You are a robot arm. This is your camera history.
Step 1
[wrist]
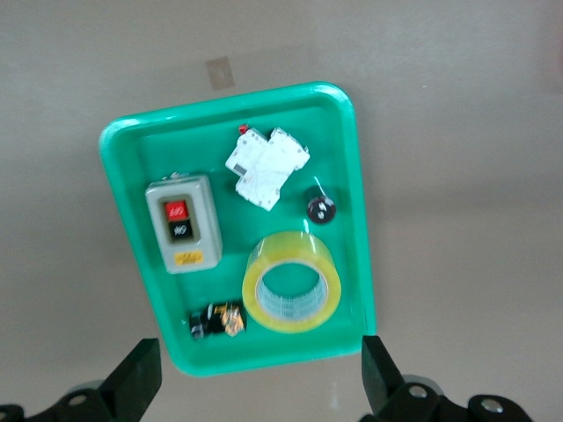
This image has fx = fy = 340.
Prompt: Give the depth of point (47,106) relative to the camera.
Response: 35.6 centimeters

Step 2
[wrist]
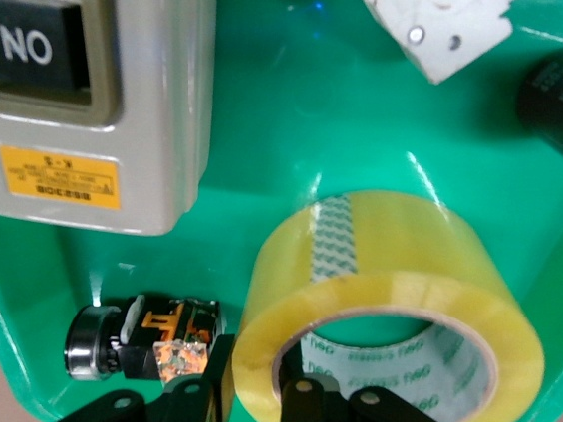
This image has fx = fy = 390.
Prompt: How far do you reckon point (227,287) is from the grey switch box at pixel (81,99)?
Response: 11.8 centimeters

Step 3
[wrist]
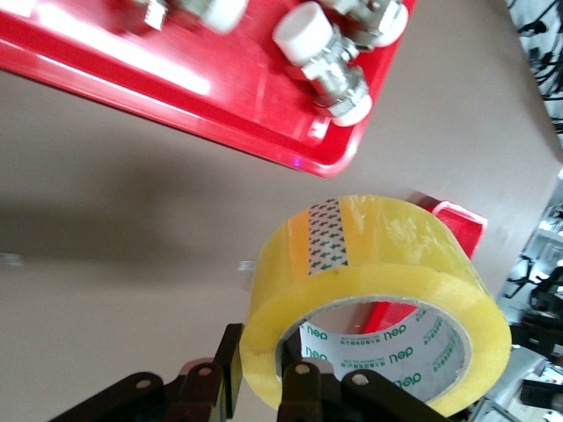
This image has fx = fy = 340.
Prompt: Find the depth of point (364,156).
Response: 41.5 centimeters

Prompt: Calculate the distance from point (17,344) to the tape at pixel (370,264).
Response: 27.1 centimeters

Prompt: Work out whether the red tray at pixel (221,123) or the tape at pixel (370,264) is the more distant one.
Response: The red tray

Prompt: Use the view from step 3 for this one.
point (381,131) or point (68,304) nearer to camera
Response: Point (68,304)

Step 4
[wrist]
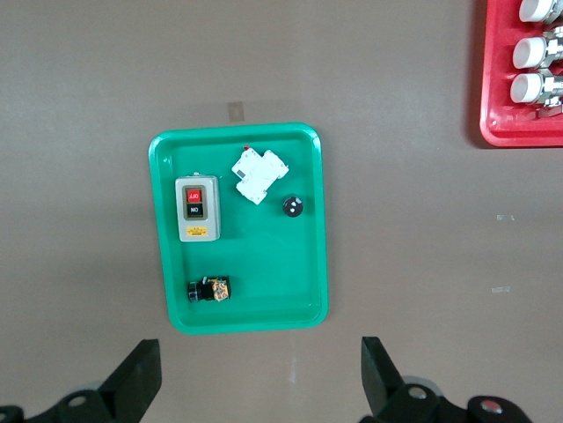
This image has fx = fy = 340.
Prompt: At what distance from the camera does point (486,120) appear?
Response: 51.9 centimeters

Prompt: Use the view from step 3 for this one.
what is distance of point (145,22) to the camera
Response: 19.2 centimeters

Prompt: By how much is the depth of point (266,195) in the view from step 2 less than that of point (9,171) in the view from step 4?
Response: 38.9 centimeters

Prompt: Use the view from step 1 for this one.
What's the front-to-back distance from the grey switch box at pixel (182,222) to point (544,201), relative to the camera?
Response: 5.6 centimeters

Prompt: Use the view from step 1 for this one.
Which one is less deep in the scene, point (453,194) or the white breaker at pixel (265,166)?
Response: The white breaker at pixel (265,166)

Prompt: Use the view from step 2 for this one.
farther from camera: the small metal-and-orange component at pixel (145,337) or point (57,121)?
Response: The small metal-and-orange component at pixel (145,337)

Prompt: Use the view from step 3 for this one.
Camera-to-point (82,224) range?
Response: 24.3 centimeters

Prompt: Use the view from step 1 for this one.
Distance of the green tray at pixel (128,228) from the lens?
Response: 37.0 centimeters

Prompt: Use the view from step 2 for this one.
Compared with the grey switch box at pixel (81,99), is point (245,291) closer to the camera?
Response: No

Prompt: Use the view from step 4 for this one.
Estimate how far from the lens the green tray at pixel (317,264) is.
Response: 54.6 centimeters

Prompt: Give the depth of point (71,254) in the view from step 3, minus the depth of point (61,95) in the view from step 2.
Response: 16.0 centimeters

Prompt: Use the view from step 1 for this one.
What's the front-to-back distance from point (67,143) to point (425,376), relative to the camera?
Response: 12.0 centimeters

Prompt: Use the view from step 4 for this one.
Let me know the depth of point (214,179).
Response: 51.9 centimeters

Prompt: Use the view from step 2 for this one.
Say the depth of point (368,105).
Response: 13.5 centimeters

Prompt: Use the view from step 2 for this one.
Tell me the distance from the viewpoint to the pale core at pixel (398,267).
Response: 11.1 centimeters

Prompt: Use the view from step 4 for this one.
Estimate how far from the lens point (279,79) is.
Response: 52.3 centimeters

